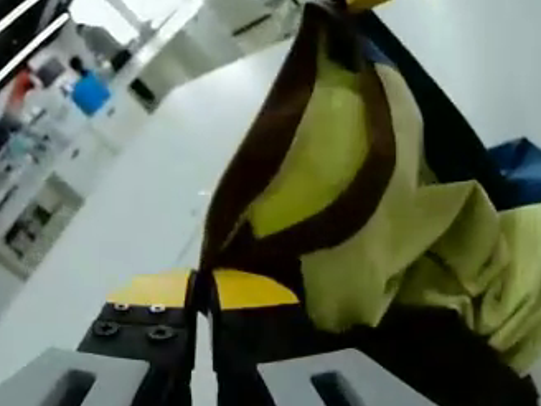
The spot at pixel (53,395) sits 4.8 cm from the camera.
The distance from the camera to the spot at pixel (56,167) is 194.3 cm.
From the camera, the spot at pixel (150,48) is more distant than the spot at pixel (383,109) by 284.2 cm.
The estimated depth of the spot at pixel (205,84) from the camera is 93.3 cm.
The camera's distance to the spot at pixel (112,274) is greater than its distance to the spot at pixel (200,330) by 19.2 cm.
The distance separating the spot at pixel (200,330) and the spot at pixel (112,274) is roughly 27.4 cm.
